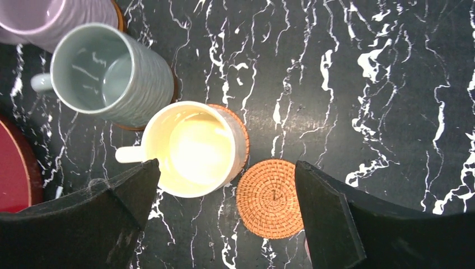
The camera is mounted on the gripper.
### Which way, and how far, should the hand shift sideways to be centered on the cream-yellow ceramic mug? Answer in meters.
left: 0.047 m

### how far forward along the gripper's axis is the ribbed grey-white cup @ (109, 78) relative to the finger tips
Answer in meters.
0.180 m

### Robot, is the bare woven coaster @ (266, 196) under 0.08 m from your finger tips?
no

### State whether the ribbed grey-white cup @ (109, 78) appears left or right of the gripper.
left

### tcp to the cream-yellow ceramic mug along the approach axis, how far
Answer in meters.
0.117 m

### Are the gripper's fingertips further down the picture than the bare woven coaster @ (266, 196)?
no

